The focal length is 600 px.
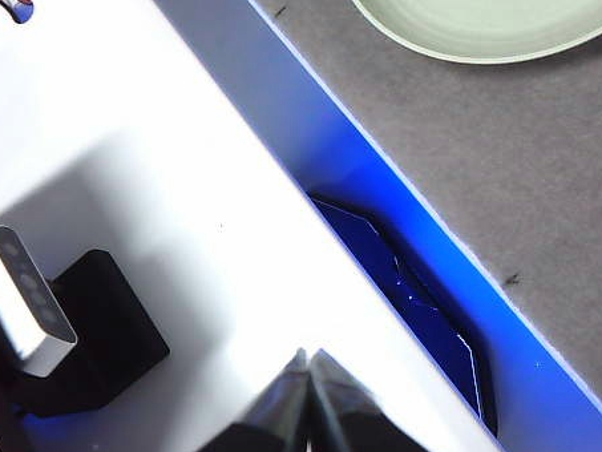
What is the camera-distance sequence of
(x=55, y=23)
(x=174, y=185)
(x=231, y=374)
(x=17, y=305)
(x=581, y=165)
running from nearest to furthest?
(x=17, y=305) → (x=581, y=165) → (x=231, y=374) → (x=174, y=185) → (x=55, y=23)

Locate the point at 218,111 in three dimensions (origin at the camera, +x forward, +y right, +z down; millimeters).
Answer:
(388, -53, -73)

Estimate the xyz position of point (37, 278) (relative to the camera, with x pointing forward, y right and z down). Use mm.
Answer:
(305, -133, 27)

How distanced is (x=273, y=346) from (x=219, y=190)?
4.05 inches

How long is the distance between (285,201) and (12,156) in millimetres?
209

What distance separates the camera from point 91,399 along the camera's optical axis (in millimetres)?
363

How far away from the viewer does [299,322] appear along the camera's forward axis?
1.137 ft

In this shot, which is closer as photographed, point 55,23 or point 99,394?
point 99,394

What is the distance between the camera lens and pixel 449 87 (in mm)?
345

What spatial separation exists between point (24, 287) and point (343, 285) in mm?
166

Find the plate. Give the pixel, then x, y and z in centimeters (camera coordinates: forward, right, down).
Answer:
[460, 8], at (34.7, 9.1, -12.4)

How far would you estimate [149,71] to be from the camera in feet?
1.339

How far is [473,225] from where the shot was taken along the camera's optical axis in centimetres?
32.8

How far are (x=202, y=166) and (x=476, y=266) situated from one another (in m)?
0.179

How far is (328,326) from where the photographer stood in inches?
13.41

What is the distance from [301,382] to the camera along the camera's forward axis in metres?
0.112

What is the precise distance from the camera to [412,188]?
343 mm

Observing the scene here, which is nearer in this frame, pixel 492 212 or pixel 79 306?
pixel 492 212
